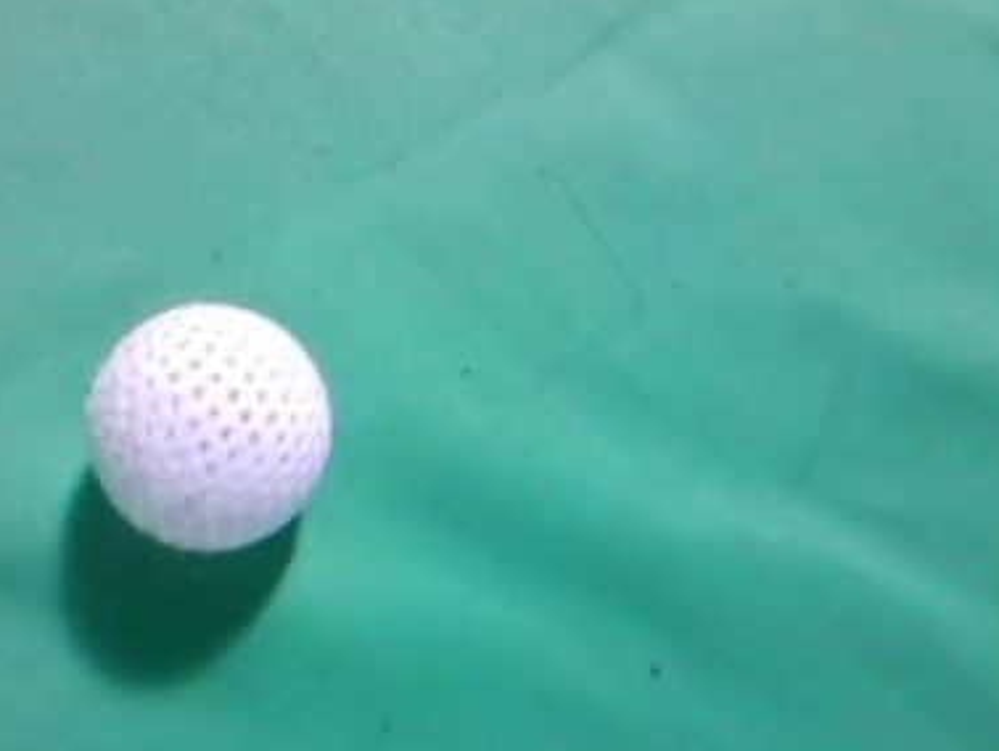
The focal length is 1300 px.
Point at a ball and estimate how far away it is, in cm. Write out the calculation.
Location: (207, 427)
Opposite edges: (154, 316), (264, 535)
Size in pixels = sqrt((264 - 154)**2 + (535 - 316)**2) = 245 px
Actual size ~ 3.9 cm
Distance from the camera = focal length * actual size / size in pixels = 1300 * 3.9 / 245 = 20.7 cm
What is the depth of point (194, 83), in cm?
24.0
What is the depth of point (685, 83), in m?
0.24
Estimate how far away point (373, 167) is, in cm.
23.9
